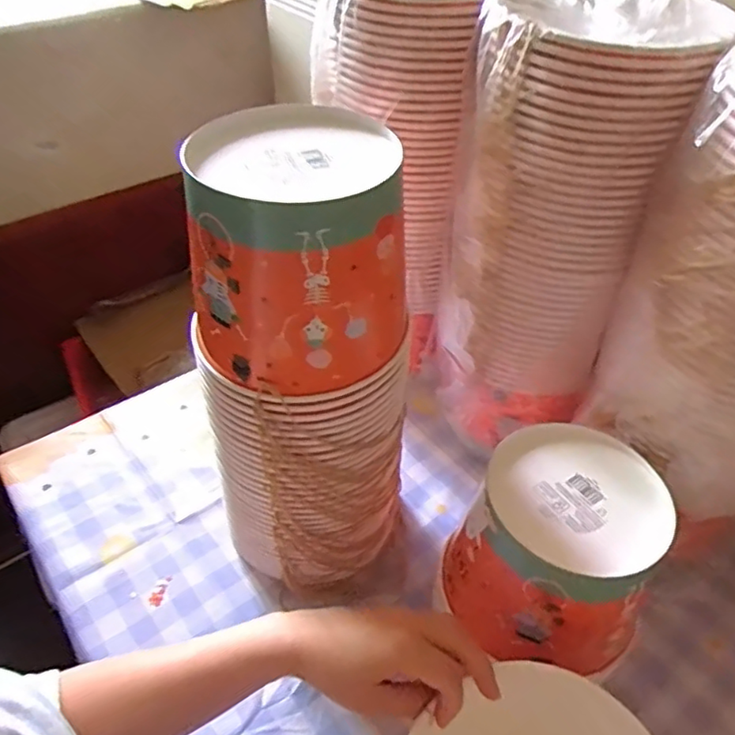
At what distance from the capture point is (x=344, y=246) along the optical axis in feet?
1.135

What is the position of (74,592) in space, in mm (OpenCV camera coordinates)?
(-268, 205, 560)

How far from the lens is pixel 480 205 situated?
19.22 inches

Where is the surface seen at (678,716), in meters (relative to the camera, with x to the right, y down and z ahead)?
(0.257, 0.288, 0.506)

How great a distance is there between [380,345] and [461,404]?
240 millimetres

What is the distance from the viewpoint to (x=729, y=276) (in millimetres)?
363

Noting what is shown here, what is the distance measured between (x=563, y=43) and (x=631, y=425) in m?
0.276

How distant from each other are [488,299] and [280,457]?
223 mm

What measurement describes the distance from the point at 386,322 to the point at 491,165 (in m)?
0.161

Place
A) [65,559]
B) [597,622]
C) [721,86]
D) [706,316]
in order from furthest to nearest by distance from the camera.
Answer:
1. [65,559]
2. [597,622]
3. [706,316]
4. [721,86]

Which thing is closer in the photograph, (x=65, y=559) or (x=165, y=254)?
(x=65, y=559)

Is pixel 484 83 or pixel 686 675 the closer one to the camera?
pixel 484 83

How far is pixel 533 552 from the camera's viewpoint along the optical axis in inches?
16.11

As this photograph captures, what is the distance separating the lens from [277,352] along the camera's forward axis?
1.263ft

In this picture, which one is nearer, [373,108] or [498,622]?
[498,622]

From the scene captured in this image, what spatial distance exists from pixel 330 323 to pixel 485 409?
11.14 inches

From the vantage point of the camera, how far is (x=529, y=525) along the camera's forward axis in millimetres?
422

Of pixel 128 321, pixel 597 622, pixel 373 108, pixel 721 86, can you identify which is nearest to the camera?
pixel 721 86

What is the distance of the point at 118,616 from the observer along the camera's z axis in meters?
0.545

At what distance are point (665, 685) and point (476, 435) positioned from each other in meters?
0.271

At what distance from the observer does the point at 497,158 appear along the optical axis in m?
0.461

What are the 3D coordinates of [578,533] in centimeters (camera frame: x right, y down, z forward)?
(14.6, 11.5, 42.4)

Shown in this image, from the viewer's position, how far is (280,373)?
0.395 metres
